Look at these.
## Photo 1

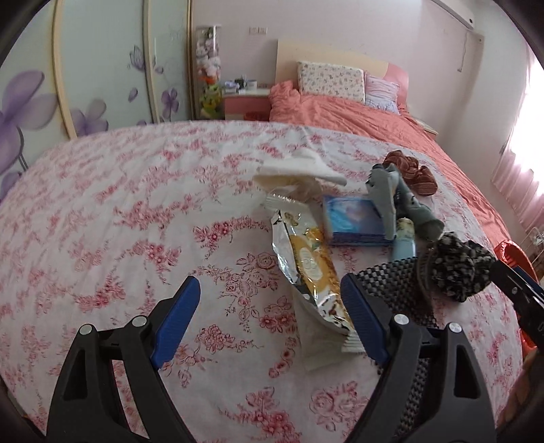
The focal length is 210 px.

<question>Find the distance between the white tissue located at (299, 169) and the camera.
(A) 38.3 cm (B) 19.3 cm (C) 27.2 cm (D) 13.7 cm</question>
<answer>B</answer>
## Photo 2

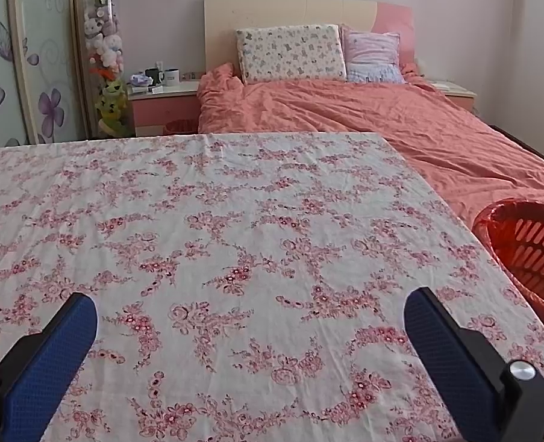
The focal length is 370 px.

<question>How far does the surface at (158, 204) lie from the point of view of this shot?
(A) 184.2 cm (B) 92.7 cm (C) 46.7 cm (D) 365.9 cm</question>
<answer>C</answer>
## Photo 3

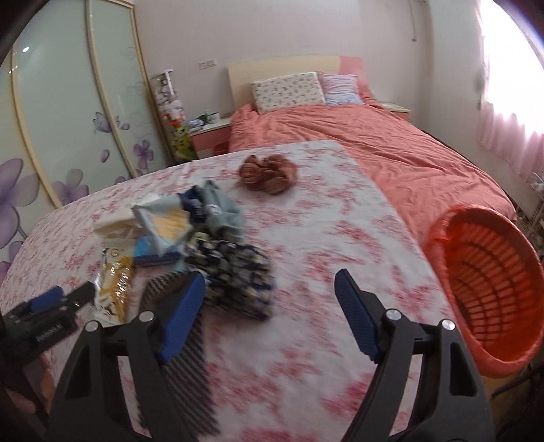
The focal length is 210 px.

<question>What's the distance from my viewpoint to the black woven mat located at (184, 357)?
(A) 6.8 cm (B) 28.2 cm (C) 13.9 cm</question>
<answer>C</answer>
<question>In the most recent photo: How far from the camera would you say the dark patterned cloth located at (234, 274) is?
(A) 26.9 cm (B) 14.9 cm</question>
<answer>B</answer>
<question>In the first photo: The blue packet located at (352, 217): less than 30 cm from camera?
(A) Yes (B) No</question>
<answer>A</answer>
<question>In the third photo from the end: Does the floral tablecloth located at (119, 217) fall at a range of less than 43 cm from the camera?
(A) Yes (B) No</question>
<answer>A</answer>
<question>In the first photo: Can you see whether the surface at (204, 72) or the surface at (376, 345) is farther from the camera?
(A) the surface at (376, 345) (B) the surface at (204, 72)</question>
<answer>B</answer>
